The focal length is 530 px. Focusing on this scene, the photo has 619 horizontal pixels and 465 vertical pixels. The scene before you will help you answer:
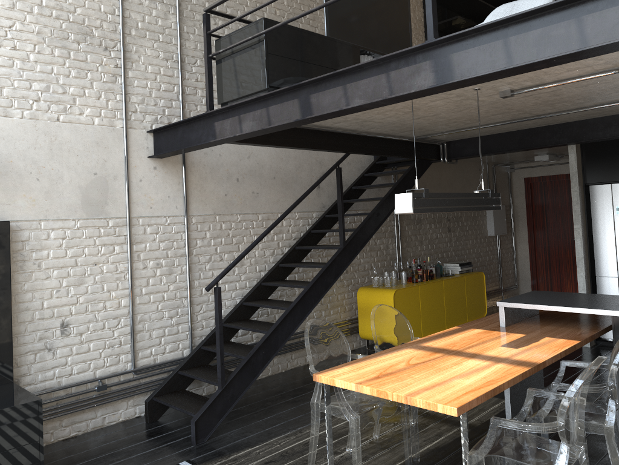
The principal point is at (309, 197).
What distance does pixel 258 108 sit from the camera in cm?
381

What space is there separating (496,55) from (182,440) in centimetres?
348

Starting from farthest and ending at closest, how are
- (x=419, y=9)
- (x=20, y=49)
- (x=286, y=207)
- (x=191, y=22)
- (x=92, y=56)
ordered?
(x=419, y=9) → (x=286, y=207) → (x=191, y=22) → (x=92, y=56) → (x=20, y=49)

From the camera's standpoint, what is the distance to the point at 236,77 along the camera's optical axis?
4.04 metres

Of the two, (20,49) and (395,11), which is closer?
(20,49)

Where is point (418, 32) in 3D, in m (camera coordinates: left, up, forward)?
(-1.66, 2.50, 8.12)

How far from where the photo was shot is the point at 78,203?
438cm

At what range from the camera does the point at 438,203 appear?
126 inches

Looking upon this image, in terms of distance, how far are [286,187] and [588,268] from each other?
3689 millimetres

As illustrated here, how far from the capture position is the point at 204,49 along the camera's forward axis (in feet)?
13.8

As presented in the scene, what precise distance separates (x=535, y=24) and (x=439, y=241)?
19.7 ft

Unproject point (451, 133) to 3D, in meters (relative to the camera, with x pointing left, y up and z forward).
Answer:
(-1.47, 0.66, 5.52)

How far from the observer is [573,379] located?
5.06 metres

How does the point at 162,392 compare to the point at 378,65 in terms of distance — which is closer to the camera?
the point at 378,65

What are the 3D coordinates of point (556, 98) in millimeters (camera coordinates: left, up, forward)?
(-1949, 778, 4222)

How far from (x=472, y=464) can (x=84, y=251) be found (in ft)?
10.9

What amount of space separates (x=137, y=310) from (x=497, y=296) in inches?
264

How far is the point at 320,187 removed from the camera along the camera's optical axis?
6.39 m

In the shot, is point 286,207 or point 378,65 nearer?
point 378,65

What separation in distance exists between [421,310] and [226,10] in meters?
4.13

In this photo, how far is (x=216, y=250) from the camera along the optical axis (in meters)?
5.30

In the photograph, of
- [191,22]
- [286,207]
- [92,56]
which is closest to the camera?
[92,56]

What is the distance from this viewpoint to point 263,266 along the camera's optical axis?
18.7 feet
